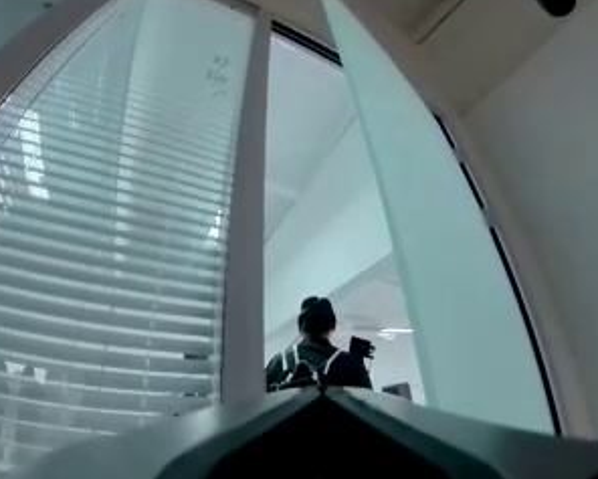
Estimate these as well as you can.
1. Please give distance of pixel (x=497, y=188) from pixel (x=497, y=190). (in centimeters)
Close to 1.5 cm.
2. Is pixel (x=564, y=100) set back farther from the camera than pixel (x=217, y=227)?
yes
3. Looking at this photo, is pixel (x=57, y=130) farther from the camera than pixel (x=176, y=87)?
no
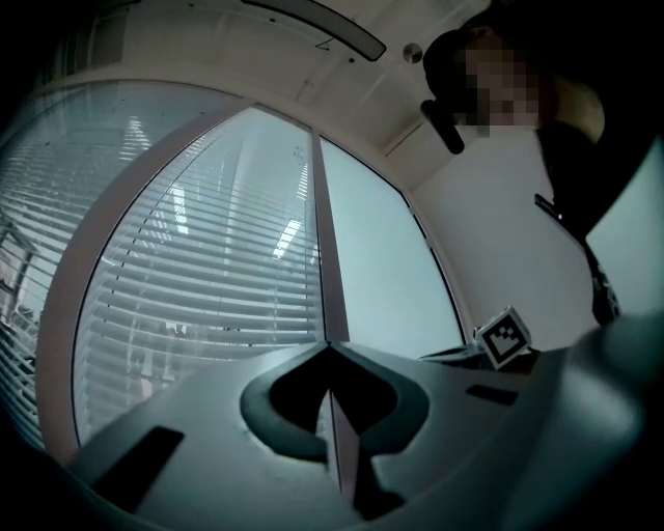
4. Please give distance of the blinds at pixel (x=206, y=271) from pixel (x=342, y=320). (in centimeters)
Close to 25.0 cm.
5. Is the blinds at pixel (x=206, y=271) set back farther from the camera than pixel (x=397, y=280)?
no
6. Looking at this photo, is pixel (x=434, y=202) farther from the camera than pixel (x=342, y=320)?
yes
